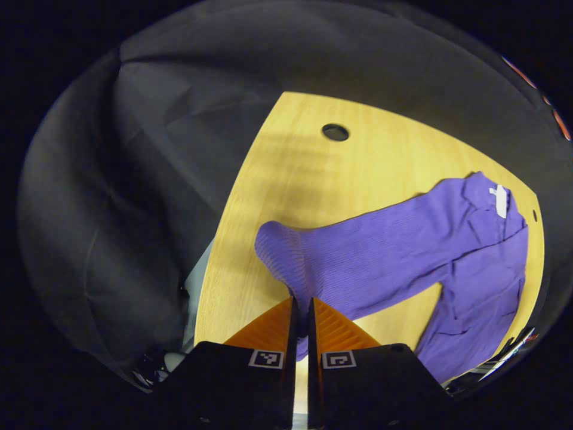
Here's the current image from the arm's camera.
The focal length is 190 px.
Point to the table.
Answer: column 289, row 173
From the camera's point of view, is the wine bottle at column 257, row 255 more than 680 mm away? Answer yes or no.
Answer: No wine bottle in view.
